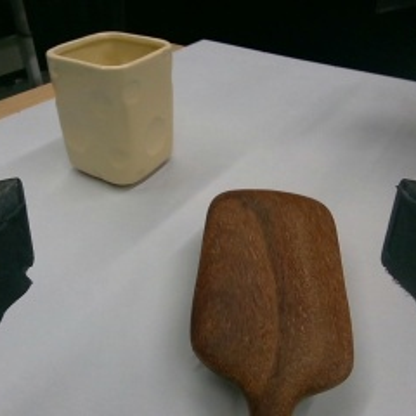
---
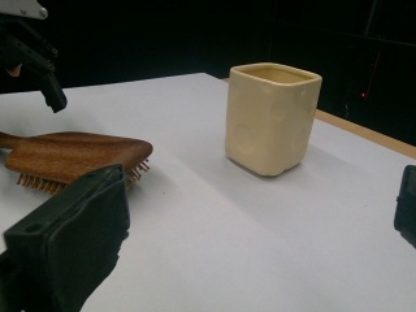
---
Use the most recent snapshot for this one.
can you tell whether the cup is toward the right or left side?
right
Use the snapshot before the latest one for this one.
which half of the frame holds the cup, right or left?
left
